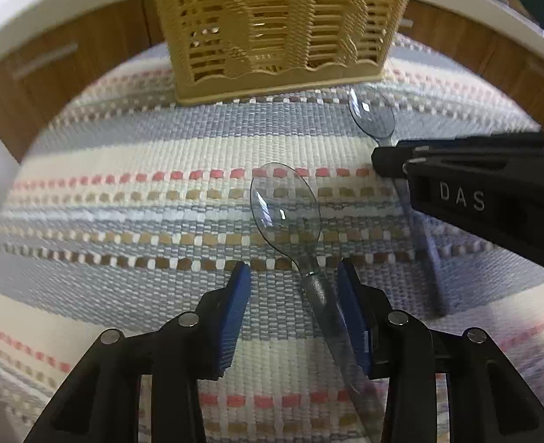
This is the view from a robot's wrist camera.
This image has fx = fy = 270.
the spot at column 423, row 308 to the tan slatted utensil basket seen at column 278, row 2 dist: 19.9 cm
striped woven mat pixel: column 163, row 156
